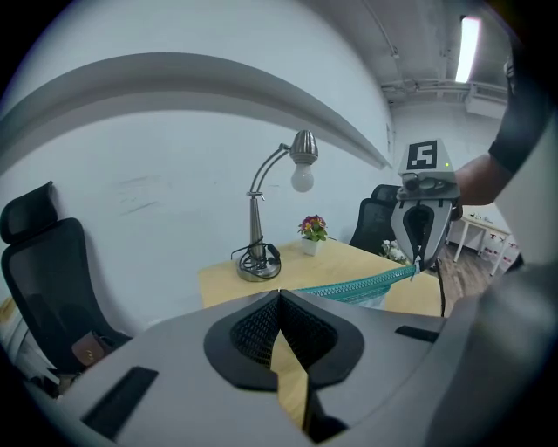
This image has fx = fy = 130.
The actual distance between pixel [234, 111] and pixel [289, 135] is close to 13.4 inches.
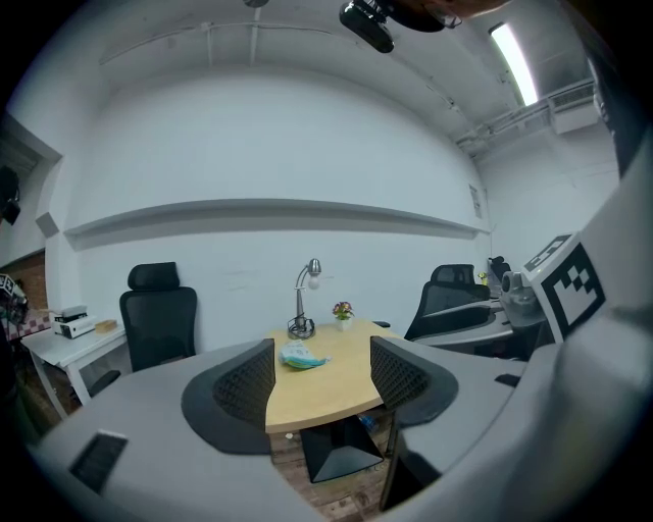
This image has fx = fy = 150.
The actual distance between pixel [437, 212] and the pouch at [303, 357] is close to 70.5 inches.
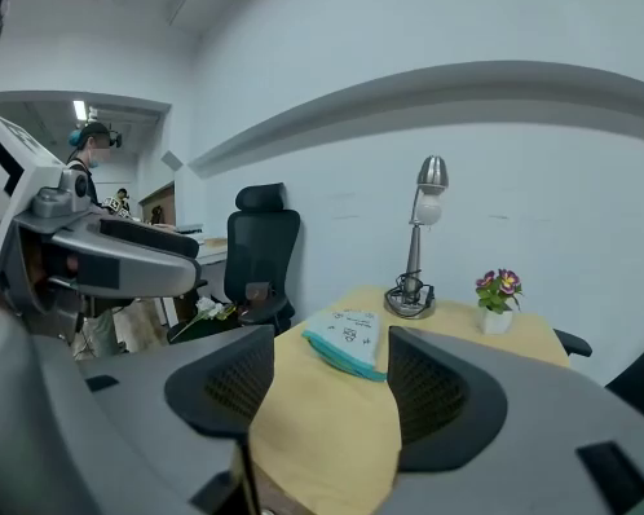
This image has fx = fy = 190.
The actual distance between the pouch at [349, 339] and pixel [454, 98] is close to 34.5 inches.
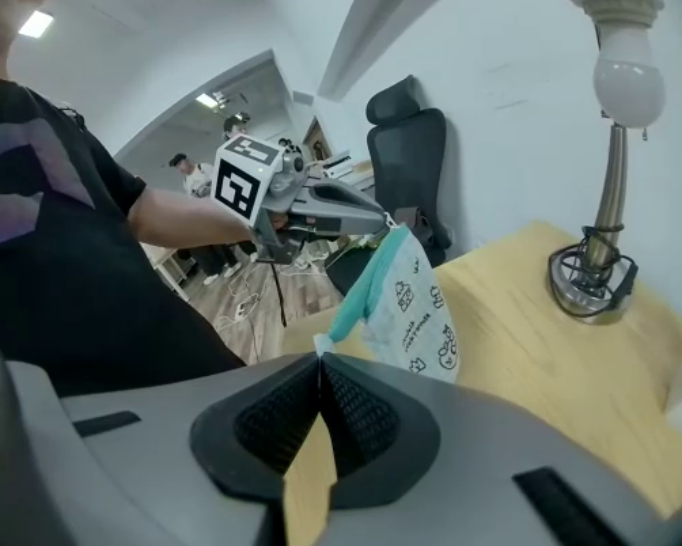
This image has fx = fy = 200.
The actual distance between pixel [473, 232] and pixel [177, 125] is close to 198.3 inches.
